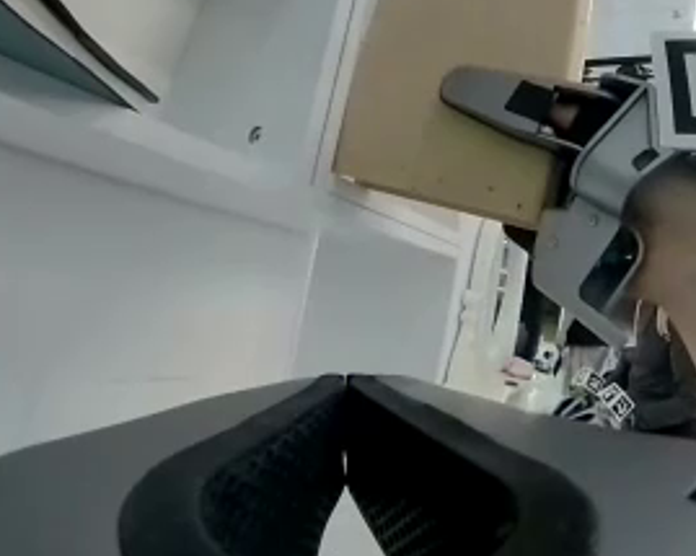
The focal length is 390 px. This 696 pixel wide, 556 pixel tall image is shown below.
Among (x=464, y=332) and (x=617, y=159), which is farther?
(x=464, y=332)

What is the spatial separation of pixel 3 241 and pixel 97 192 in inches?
4.03

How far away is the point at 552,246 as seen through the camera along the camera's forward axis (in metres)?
0.188

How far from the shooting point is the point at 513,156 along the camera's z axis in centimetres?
20.9

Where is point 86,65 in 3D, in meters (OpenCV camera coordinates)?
(-0.097, -0.073, 0.111)

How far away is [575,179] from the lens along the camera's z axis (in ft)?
0.538

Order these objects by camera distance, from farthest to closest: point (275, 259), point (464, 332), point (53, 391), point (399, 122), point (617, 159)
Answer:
point (464, 332) > point (275, 259) > point (53, 391) > point (399, 122) > point (617, 159)

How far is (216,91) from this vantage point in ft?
1.050

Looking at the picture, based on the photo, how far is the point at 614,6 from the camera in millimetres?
3174

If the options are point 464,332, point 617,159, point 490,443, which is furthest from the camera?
point 464,332

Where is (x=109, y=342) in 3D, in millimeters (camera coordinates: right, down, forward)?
(-256, 80, 395)

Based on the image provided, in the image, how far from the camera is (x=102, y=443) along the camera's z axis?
7.1 cm

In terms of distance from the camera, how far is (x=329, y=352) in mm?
592

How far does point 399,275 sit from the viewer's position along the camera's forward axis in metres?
0.535

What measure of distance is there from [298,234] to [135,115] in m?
0.441

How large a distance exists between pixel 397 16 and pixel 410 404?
271 millimetres

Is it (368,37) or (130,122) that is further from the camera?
(368,37)

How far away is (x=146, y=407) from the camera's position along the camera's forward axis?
0.444m

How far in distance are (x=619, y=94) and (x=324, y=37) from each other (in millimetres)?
199

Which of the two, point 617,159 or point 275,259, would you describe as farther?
point 275,259

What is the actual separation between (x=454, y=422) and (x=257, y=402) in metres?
0.046

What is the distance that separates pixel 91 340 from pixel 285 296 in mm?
281

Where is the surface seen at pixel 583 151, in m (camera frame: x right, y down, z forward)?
(0.107, -0.053, 0.154)
